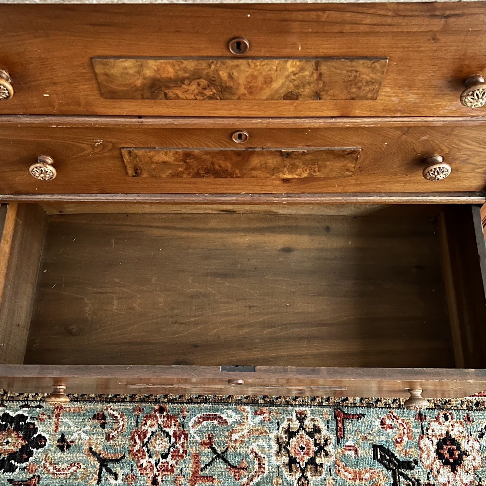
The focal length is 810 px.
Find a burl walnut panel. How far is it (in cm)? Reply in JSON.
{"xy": [241, 79], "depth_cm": 122.8}
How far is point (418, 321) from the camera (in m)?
1.618
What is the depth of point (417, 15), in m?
1.156
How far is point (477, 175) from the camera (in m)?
1.425
